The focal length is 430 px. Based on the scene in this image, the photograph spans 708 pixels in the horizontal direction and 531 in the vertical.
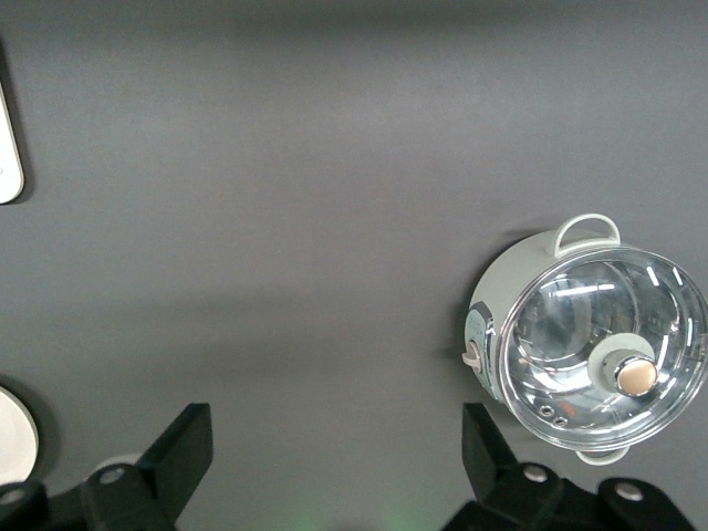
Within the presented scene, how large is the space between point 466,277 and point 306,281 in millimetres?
217

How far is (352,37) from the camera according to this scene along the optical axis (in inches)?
20.21

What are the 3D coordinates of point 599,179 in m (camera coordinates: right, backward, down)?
(0.319, -0.559, -0.115)

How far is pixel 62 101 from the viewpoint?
0.52 m

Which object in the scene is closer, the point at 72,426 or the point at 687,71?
the point at 687,71

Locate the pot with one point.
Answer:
[586, 343]

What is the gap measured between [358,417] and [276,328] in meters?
0.18

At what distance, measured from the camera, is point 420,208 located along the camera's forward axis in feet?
1.84

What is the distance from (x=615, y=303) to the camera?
54.4 cm

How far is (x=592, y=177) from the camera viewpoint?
1.830 ft

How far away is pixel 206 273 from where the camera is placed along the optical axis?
0.58 meters

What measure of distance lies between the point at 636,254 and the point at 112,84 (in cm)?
64.7

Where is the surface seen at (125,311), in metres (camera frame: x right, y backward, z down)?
(-0.318, -0.585, 0.061)

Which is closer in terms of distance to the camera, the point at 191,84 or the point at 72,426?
the point at 191,84

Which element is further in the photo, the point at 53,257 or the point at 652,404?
the point at 53,257

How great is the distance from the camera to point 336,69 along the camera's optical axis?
1.710 feet

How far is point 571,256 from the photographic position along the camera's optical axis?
457 millimetres

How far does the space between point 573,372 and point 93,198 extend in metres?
0.66
